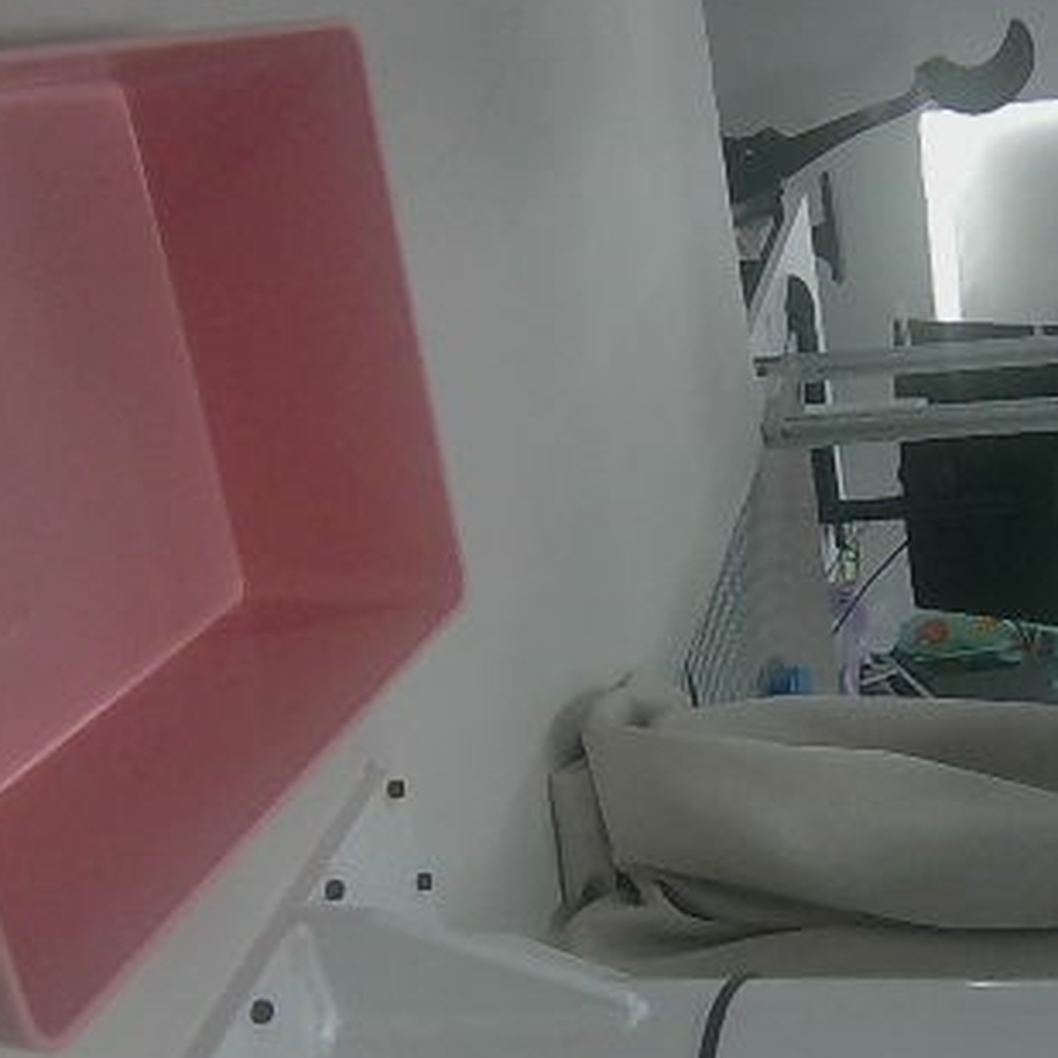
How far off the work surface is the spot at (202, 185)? 0.027 metres
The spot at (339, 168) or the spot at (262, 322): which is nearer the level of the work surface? the spot at (262, 322)
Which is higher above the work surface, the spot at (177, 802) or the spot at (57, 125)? the spot at (177, 802)
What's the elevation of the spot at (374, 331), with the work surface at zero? 0.087 metres
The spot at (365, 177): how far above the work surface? 0.097 metres
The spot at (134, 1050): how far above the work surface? 0.000 metres
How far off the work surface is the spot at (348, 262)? 0.083 metres
